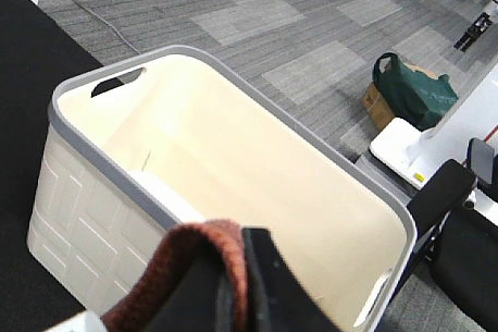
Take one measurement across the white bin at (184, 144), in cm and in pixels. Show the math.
Physical span: about 39.0 cm
Opposite edges: (42, 167), (406, 211)
Apparent span = sqrt((406 - 42)^2 + (211 - 167)^2) = 367 px
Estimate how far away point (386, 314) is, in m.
1.783
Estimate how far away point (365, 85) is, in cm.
301.7
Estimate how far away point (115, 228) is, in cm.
49.9
